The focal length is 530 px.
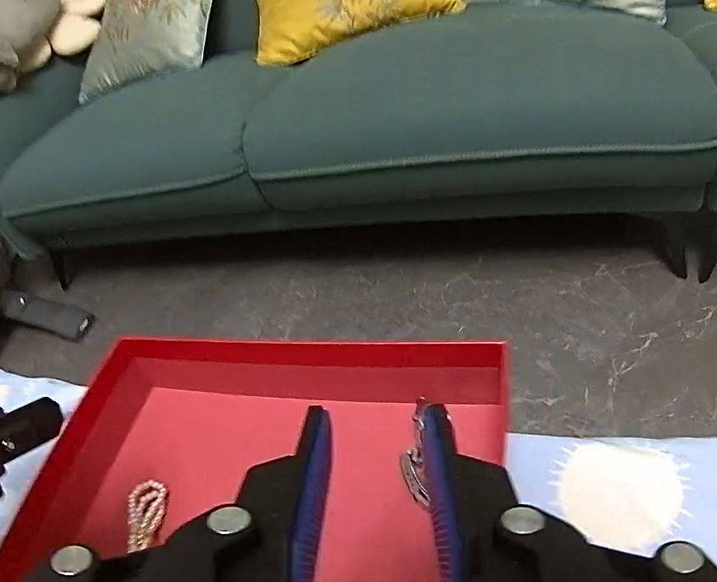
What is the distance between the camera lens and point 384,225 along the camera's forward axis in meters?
1.113

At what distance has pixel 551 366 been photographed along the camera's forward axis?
0.736 meters

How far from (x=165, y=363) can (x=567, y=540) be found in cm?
28.8

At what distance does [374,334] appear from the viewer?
0.882 m

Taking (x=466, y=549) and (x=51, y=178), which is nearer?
(x=466, y=549)

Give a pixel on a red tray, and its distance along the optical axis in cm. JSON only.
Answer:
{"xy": [100, 394], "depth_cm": 29.1}

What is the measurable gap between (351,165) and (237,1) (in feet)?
2.242

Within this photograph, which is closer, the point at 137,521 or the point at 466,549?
the point at 466,549

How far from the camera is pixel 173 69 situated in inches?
41.46

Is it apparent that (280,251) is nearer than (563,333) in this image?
No

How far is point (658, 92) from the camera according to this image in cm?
57.1

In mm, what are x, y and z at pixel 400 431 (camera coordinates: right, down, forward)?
(22, 74, 271)

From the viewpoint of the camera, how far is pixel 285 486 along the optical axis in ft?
0.300

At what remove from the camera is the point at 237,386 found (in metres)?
0.311

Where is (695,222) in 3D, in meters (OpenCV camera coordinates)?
(0.559, -0.112, 0.745)

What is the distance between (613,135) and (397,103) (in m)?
0.294

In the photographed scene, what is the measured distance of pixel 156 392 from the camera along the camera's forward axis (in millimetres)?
334

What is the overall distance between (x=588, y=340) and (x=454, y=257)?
0.319 m
